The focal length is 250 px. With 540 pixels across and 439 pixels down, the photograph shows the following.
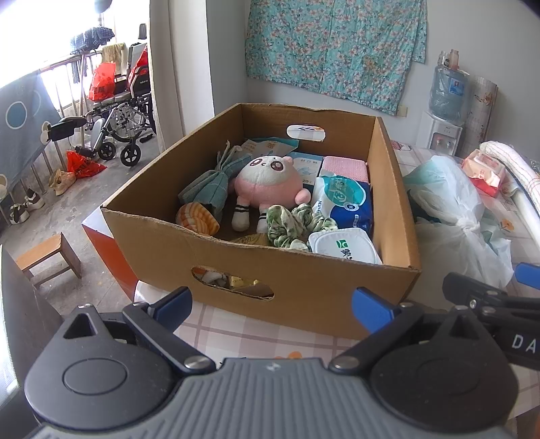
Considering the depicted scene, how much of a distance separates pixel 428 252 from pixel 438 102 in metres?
1.768

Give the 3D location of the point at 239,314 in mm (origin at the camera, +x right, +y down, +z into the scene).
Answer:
(-37, 89, 257)

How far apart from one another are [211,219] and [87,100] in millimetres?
2209

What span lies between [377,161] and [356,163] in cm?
9.4

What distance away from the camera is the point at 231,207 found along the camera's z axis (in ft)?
1.191

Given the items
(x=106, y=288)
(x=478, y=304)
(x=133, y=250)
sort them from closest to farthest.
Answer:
(x=478, y=304) → (x=133, y=250) → (x=106, y=288)

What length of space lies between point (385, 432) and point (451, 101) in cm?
196.6

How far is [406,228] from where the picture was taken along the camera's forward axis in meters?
0.182

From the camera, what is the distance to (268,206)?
337 millimetres

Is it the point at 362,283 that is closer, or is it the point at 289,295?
the point at 362,283

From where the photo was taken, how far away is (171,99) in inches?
57.28

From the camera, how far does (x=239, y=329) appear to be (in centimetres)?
24.5

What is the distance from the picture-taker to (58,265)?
80.2 cm

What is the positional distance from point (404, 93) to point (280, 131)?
5.505ft

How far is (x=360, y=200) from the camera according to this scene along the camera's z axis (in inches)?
13.48

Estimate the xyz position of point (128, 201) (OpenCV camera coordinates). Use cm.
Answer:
(-16.5, -3.3, 25.0)

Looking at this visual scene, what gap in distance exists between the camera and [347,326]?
21.5cm

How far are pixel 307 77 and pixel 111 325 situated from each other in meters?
2.048

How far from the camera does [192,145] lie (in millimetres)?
350

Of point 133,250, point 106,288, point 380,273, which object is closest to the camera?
point 380,273

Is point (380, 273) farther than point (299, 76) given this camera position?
No

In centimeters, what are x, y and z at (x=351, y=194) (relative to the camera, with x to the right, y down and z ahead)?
(11.0, -5.3, 34.8)

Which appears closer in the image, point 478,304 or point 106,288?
point 478,304
